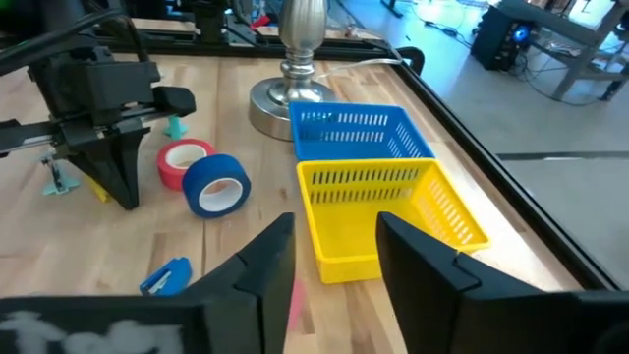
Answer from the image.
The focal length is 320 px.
Say someone nudges the blue tape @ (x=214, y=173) straight away from the middle of the picture. Would it slide right or left?
left
If the gripper moves left in the camera's view, relative to the blue tape is it heading away from it or toward it?
toward it
After a pan to centre the red roll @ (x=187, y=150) that goes twice as far as needed, on which side of centre does the red roll end up, right or left?
right
Which of the image's two halves, right or left, should you print if you want the red roll out of the print?
right
